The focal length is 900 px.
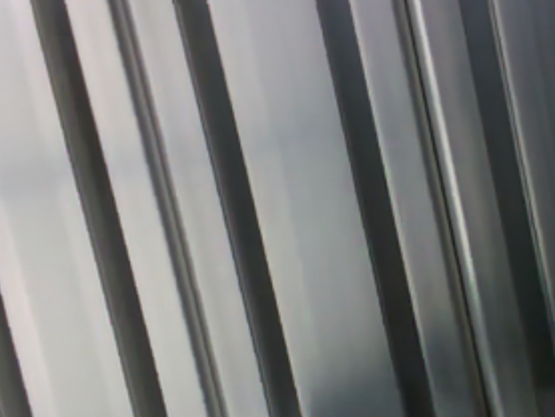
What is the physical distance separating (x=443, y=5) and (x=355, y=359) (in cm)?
10.8

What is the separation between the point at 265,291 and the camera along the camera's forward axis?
27.5 cm

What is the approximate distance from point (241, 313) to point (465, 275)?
69 millimetres

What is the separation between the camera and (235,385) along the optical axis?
0.278 metres

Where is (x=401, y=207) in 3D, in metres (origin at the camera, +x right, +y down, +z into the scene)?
(0.037, 0.000, 0.267)

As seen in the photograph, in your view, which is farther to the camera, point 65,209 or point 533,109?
point 65,209

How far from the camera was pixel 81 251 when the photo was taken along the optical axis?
283mm

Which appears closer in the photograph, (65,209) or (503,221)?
(503,221)

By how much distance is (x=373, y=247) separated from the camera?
0.269 meters

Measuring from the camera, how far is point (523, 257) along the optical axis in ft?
0.860

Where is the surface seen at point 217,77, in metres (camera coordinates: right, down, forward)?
(-0.017, -0.038, 0.274)

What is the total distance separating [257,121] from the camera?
272 mm

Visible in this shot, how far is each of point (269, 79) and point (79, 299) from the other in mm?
88

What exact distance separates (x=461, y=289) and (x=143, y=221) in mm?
98

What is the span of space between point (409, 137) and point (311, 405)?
0.284ft

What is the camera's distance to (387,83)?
266mm

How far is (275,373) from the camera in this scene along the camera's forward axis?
27.6 cm

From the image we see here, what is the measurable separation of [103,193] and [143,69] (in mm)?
39

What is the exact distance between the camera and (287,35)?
0.270 m

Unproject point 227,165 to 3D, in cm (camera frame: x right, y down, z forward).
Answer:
(-1.5, -1.3, 27.5)
